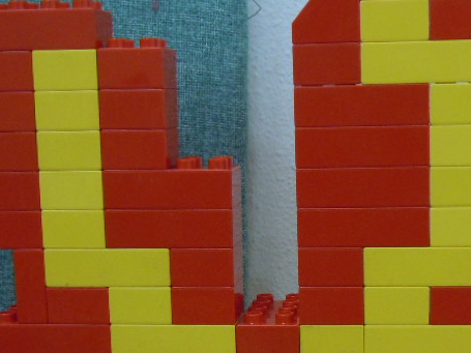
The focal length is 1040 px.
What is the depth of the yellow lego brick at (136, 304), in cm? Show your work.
Endpoints: (109, 306), (171, 306)
Actual span ≈ 3.2 cm
Apparent span = 171 - 109 = 62 px
Depth = focal length × actual span / apparent span = 1040 × 3.2 / 62 = 53.7 cm
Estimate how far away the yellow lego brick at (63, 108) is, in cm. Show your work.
Endpoints: (35, 111), (99, 110)
Actual span ≈ 3.2 cm
Apparent span = √((99 - 35)² + (111 - 110)²) = 64 px
Depth = focal length × actual span / apparent span = 1040 × 3.2 / 64 = 52.0 cm
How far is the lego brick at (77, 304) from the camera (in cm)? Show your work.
Endpoints: (46, 306), (109, 306)
Actual span ≈ 3.3 cm
Apparent span = 109 - 46 = 63 px
Depth = focal length × actual span / apparent span = 1040 × 3.3 / 63 = 54.5 cm
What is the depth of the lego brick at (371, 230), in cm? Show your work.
Endpoints: (297, 229), (429, 227)
Actual span ≈ 6.6 cm
Apparent span = √((429 - 297)² + (229 - 227)²) = 132 px
Depth = focal length × actual span / apparent span = 1040 × 6.6 / 132 = 52.0 cm
